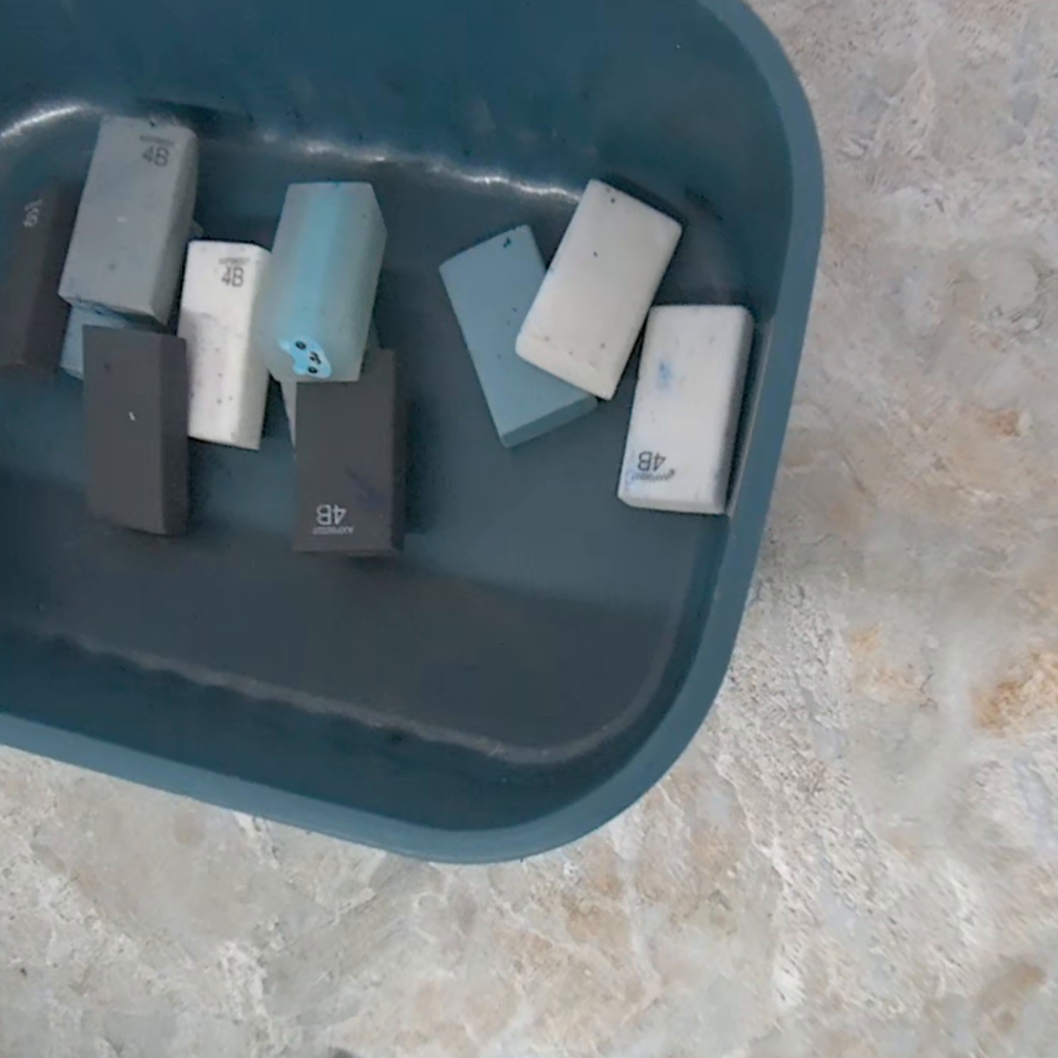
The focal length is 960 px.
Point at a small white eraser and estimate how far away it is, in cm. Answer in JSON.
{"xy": [614, 252], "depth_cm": 22.7}
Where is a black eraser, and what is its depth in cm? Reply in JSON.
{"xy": [140, 378], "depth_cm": 23.1}
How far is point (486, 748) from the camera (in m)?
0.234
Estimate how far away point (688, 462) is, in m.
0.222
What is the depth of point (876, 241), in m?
0.237
